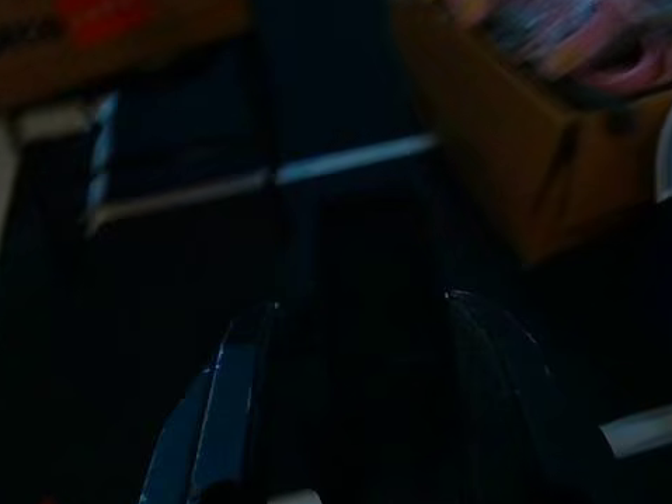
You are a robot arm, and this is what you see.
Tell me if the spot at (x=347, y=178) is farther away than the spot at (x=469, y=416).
yes
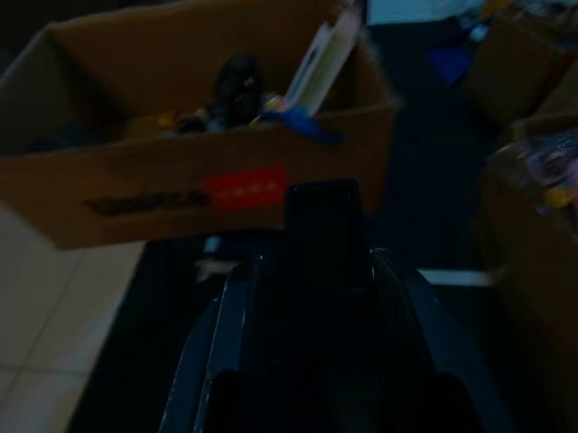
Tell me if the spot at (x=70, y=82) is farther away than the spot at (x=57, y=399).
no
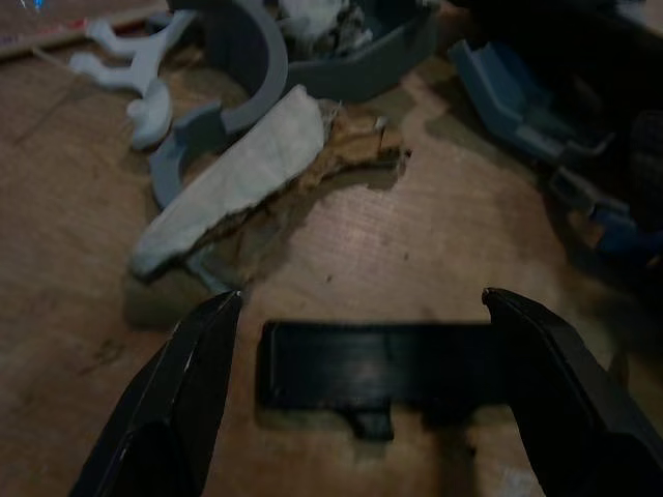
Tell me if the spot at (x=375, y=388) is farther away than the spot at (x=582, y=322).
no
